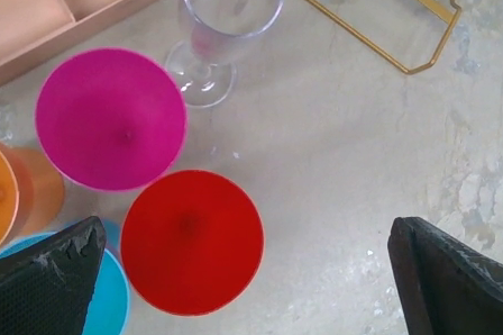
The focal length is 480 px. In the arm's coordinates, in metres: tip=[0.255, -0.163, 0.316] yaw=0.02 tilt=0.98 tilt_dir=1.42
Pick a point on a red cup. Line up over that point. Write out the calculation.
Red cup: at (190, 238)
Spot straight below the gripper: (204, 215)
Gap right in the picture: about -0.008 m
Gap up in the picture: about -0.015 m
Picture right, in the arm's axes = (cos(yaw), sin(yaw)) = (cos(0.02), sin(0.02)) = (1.000, 0.020)
Picture up, in the arm's axes = (-sin(yaw), cos(yaw)) = (-0.020, 1.000)
Move = gap right * picture right + gap up * picture up = -0.008 * (1.000, 0.020) + (-0.015) * (-0.020, 1.000) = (-0.008, -0.015) m
New position = tip + move = (0.255, -0.163) + (-0.008, -0.015) = (0.247, -0.178) m
Distance to move = sqrt((-0.008)^2 + (-0.015)^2) = 0.017 m
Lined up before the move (within 0.02 m)? 0.017 < 0.02, so yes
